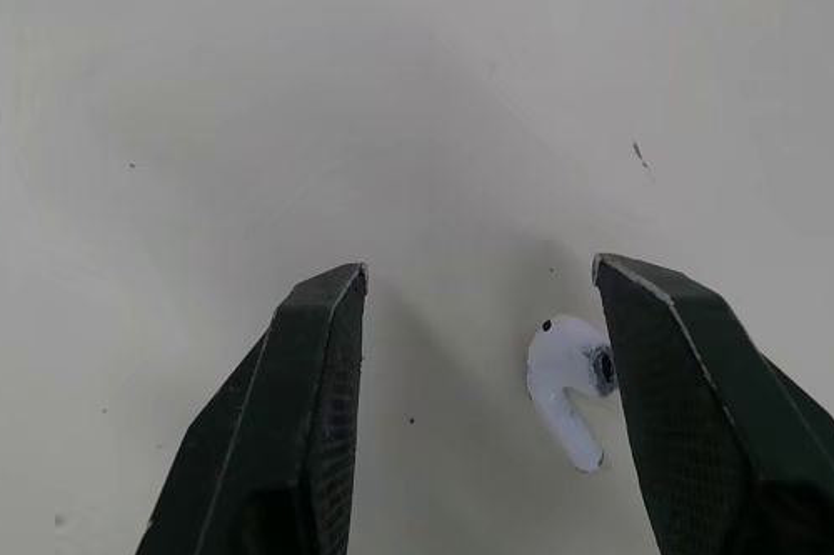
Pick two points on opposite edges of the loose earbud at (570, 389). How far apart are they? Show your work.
Physical span ≈ 2.3 cm
Edge pixels: (566, 450), (575, 317)
Span in the image = √((575 - 566)² + (450 - 317)²) = 133 px
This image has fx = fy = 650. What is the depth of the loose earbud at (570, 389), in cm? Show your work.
Depth = focal length · physical span / span in the image = 650 · 2.3 / 133 = 11.2 cm
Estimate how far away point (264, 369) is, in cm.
7.0
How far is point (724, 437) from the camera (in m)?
0.06
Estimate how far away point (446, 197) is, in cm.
12.3
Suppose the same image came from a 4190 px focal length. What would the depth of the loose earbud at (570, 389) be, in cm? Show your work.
Depth = focal length · physical span / span in the image = 4190 · 2.3 / 133 = 72.5 cm
